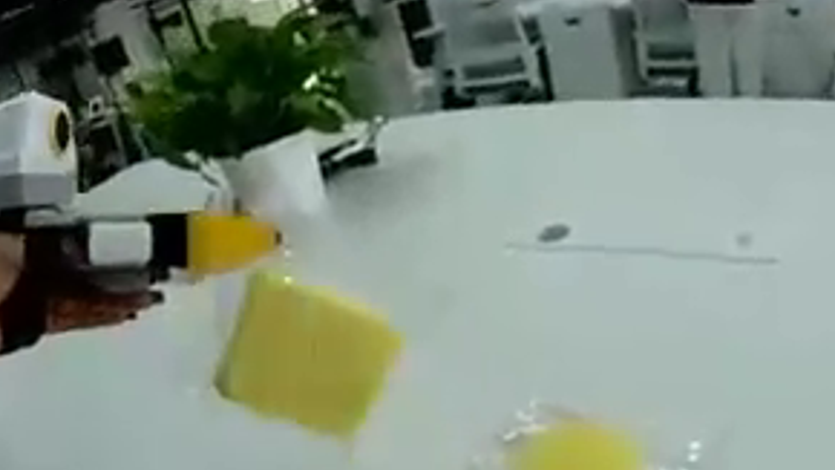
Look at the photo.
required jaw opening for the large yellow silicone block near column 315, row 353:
8 centimeters.
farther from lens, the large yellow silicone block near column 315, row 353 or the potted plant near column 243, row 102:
The potted plant.
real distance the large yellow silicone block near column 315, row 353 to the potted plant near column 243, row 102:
53 centimeters.
